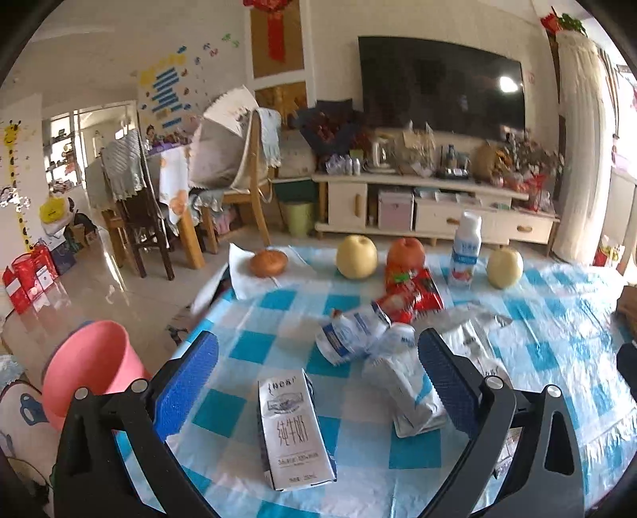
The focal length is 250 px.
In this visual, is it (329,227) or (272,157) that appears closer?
(272,157)

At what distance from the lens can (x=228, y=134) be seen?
120.2 cm

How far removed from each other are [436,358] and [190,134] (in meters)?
1.658

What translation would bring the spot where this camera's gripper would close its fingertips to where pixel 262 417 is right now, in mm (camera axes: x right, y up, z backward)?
(-56, -116, -72)

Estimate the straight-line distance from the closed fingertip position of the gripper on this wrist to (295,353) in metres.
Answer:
0.205

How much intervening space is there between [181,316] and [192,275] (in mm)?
802

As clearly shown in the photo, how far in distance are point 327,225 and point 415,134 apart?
81.6 centimetres

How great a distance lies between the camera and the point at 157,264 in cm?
152.6

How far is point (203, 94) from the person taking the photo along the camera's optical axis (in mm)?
1572

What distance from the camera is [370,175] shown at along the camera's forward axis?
1.375 metres

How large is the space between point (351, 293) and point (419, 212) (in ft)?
3.767

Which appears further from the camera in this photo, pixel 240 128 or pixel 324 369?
pixel 240 128

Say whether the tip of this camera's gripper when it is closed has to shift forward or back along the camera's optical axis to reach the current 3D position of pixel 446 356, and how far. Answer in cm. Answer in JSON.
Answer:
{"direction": "back", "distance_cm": 4.8}

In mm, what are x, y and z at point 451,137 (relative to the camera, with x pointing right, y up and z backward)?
(901, 864, -1341)

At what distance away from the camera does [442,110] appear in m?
1.240

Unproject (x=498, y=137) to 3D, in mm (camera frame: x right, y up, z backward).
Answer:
(1248, 880, -1203)

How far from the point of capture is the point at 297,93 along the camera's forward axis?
1.439m

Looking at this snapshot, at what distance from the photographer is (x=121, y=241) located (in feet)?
5.172

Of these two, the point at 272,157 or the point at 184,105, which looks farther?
the point at 184,105

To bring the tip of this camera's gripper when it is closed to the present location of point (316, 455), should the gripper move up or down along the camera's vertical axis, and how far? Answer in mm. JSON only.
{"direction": "down", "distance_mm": 131}

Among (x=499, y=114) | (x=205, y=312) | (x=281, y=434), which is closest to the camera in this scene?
(x=281, y=434)

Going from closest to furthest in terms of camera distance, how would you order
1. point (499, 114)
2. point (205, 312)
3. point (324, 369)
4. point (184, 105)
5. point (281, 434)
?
point (281, 434) < point (324, 369) < point (205, 312) < point (499, 114) < point (184, 105)

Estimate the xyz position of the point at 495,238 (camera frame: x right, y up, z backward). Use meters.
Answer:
(1.153, 0.162, -1.303)

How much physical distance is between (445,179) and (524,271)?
1.064 meters

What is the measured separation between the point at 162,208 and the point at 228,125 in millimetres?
588

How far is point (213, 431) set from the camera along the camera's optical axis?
0.679 feet

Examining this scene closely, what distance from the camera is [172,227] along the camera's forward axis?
1.261 meters
